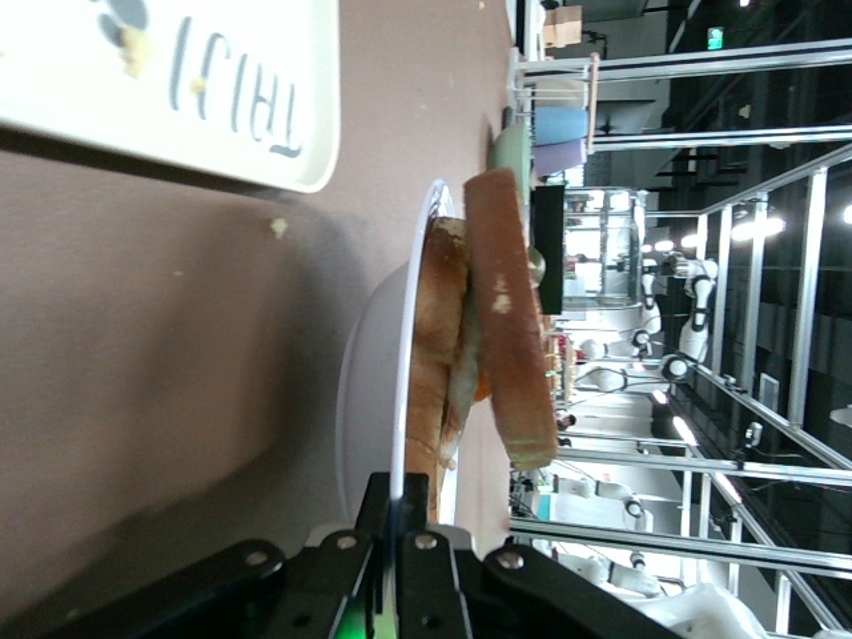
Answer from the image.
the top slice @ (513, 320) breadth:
1.9 cm.
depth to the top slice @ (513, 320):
16.3 cm.
